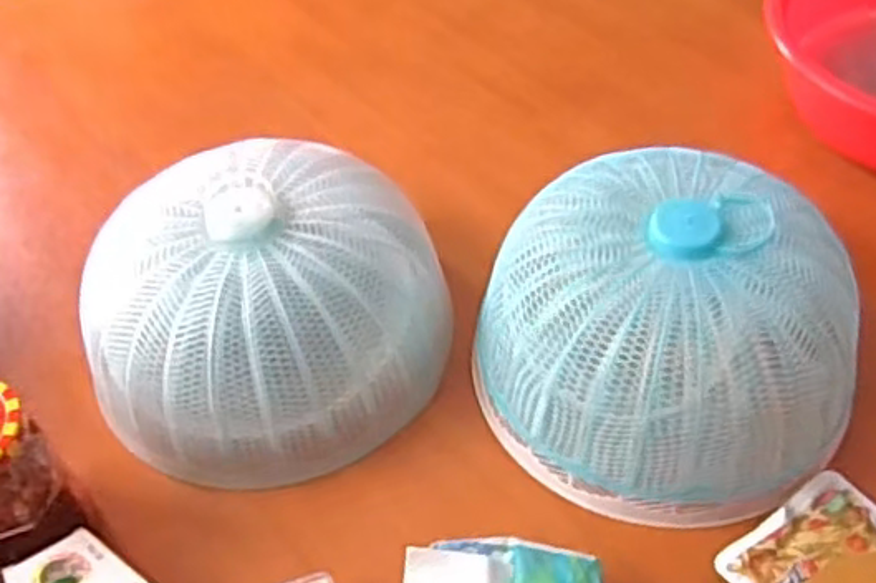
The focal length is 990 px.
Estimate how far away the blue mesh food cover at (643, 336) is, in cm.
60.8
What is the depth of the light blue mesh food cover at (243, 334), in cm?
65.2
